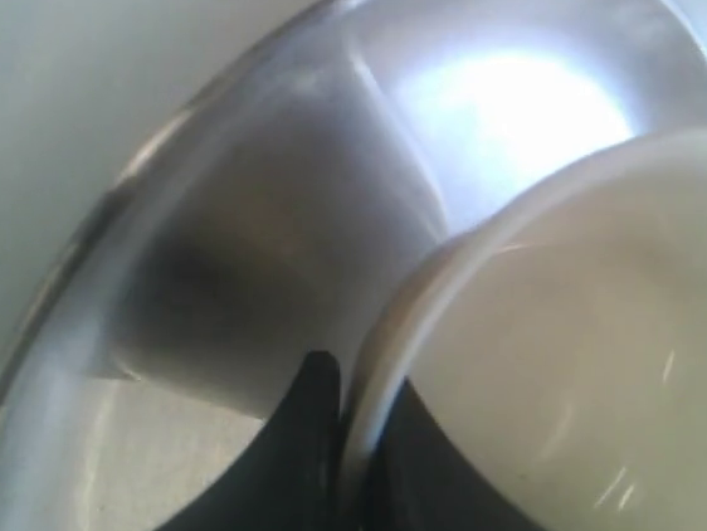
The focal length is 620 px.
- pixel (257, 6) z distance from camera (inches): 4.8
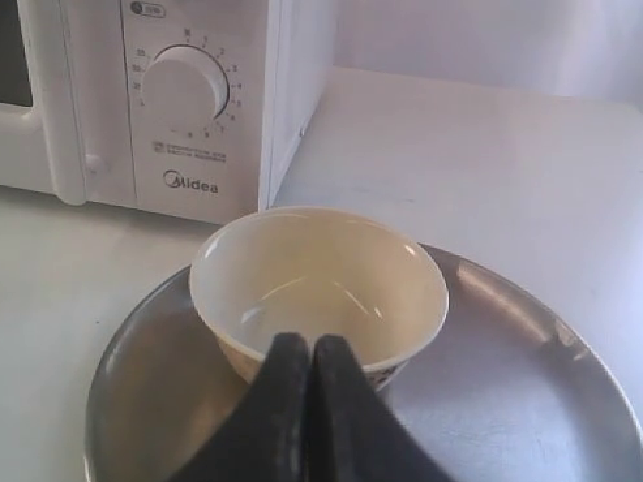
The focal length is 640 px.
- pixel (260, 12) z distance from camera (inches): 13.4
